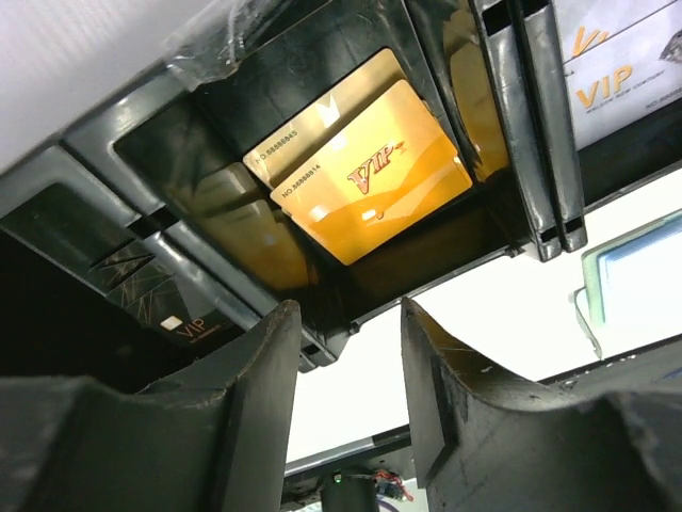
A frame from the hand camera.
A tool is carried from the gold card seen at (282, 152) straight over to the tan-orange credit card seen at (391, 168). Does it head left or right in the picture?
Right.

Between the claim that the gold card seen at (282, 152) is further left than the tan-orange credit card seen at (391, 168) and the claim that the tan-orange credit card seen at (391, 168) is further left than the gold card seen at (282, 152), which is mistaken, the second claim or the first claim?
The second claim.

